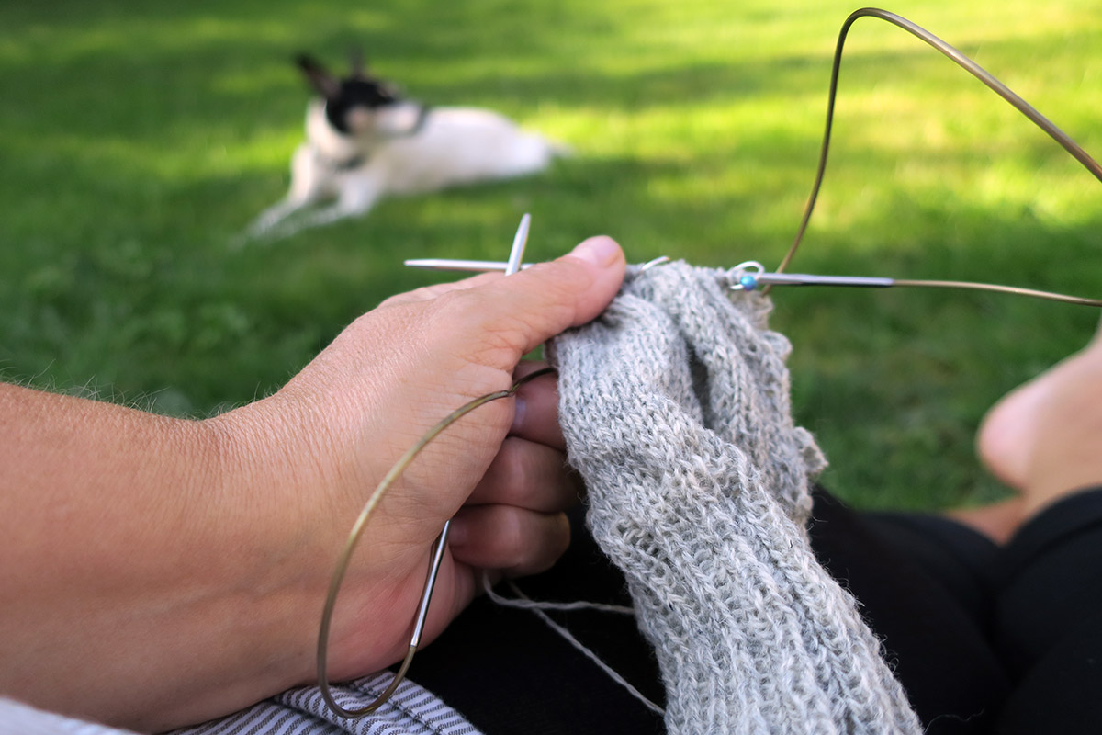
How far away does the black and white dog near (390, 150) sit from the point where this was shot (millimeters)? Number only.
1934
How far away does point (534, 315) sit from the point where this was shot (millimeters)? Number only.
617
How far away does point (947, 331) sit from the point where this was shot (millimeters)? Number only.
1224
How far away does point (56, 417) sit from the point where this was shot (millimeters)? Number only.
506
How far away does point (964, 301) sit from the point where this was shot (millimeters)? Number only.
1265
